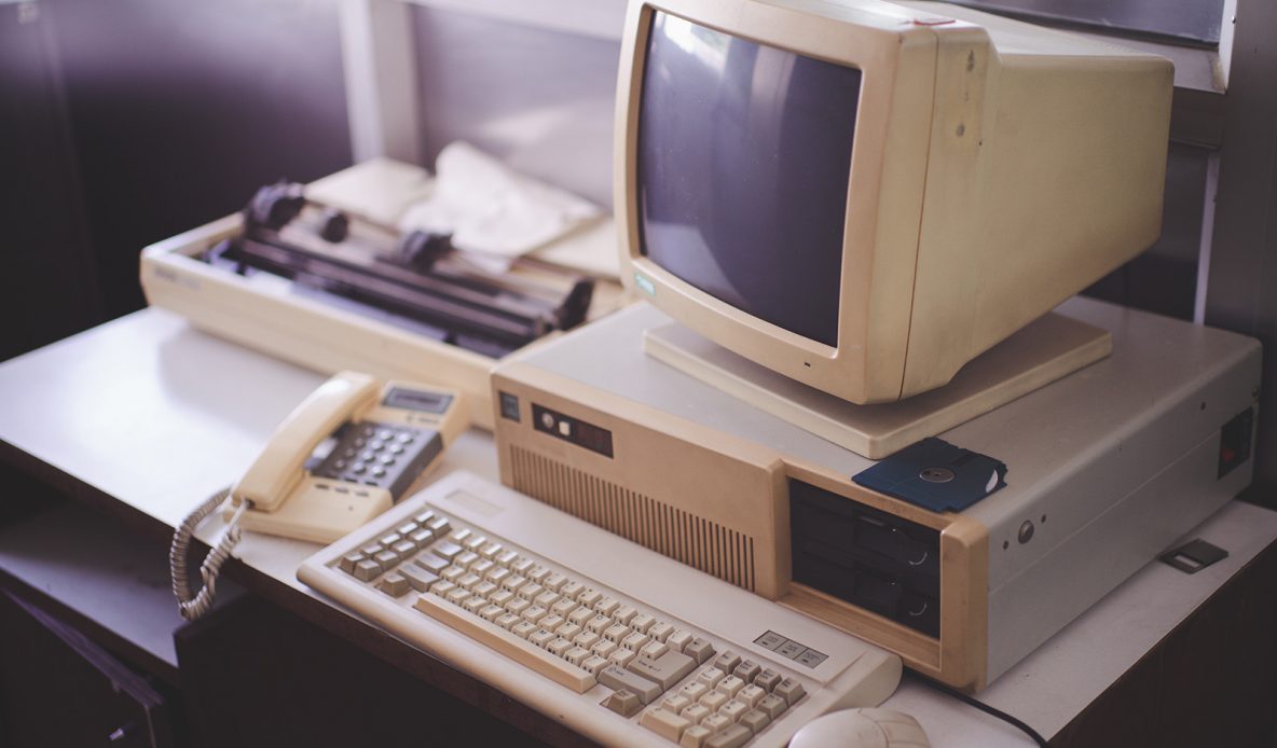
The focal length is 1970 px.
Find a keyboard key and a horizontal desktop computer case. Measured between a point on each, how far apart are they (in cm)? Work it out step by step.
Keyboard key: pixel (508, 645), depth: about 142.8 cm
Horizontal desktop computer case: pixel (868, 540), depth: about 143.1 cm
Offset across the image: about 27.2 cm
Depth offset = 143.1 - 142.8 = 0.3 cm
Distance = sqrt(offset across the image^2 + depth offset^2) = sqrt(27.2^2 + 0.3^2) = 27.2 cm
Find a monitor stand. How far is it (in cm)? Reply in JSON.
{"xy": [893, 419], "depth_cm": 145.9}
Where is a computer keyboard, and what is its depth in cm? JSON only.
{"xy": [594, 621], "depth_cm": 144.7}
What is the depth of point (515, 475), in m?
1.649
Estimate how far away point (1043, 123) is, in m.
1.412
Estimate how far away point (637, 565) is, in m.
1.531
